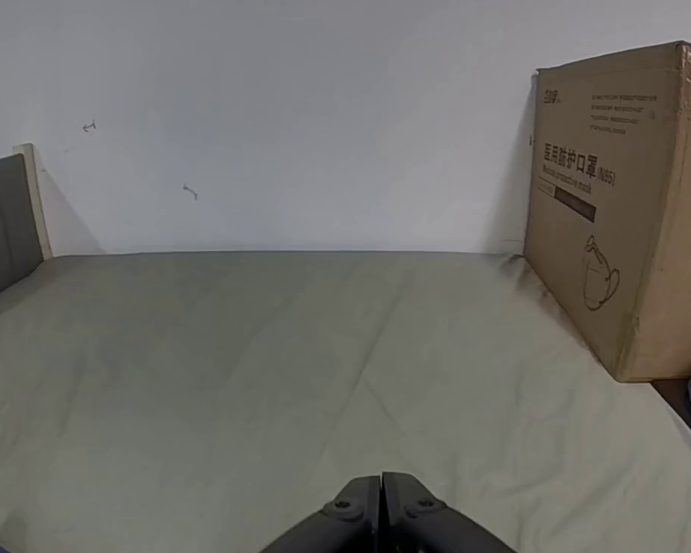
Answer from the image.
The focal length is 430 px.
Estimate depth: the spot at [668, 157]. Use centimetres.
Approximately 43 centimetres.
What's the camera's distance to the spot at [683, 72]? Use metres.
0.38 metres from the camera.
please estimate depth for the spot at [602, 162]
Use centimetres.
Somewhere near 62 centimetres.
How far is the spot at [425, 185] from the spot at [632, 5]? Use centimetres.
Looks like 79 centimetres.
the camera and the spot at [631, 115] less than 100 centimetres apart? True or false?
true
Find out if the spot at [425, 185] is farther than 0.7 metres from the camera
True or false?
true
